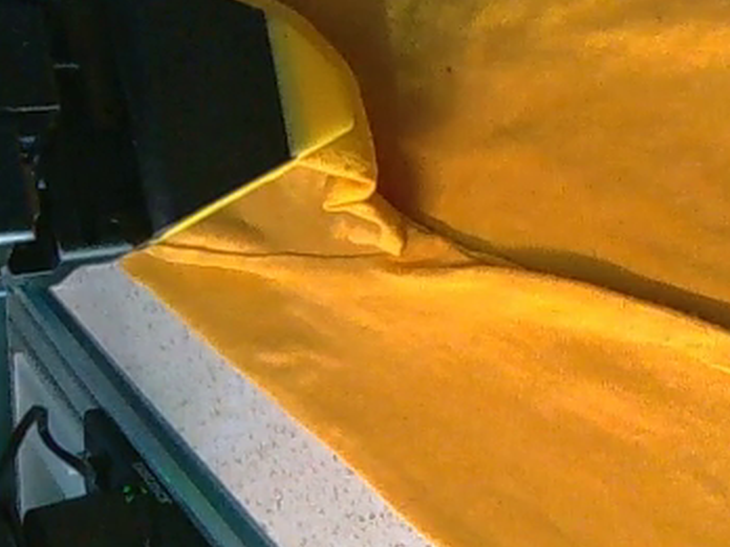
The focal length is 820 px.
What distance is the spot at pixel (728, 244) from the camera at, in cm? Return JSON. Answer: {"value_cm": 18}
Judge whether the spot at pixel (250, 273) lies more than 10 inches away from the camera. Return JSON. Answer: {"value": true}
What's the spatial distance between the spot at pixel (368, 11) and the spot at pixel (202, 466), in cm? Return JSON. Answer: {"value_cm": 26}
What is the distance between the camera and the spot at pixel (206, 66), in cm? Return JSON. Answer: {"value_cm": 19}
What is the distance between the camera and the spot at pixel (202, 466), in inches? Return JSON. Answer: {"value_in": 17}
